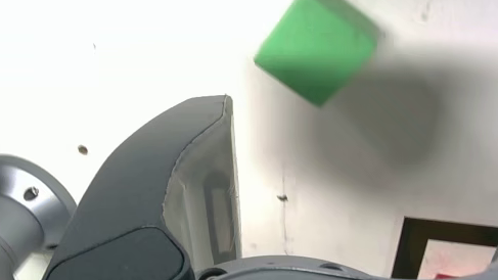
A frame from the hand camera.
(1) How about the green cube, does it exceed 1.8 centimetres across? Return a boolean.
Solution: true
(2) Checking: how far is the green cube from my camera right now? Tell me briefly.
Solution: Relative to the camera, the green cube sits at a depth of 17.5 centimetres.
